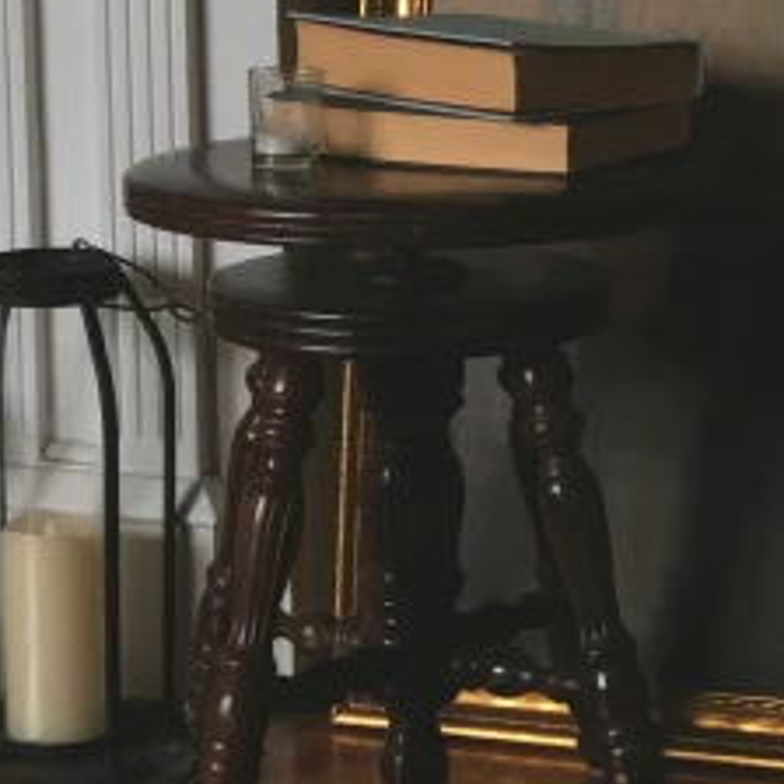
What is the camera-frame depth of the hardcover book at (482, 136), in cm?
306.6
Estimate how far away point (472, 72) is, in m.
3.082
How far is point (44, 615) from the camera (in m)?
3.520
